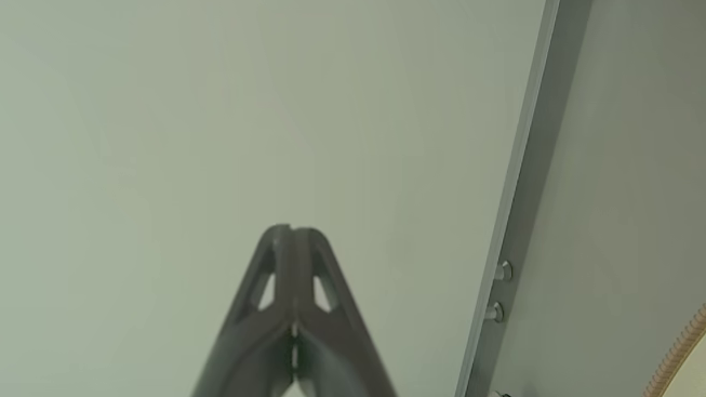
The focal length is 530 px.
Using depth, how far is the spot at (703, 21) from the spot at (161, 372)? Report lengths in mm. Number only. 907
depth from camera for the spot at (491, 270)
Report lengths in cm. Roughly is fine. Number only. 93
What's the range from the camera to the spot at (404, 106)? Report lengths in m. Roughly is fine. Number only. 0.76
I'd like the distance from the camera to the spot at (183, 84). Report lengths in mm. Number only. 688
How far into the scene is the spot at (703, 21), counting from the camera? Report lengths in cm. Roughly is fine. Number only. 60
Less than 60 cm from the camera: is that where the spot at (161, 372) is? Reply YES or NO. NO
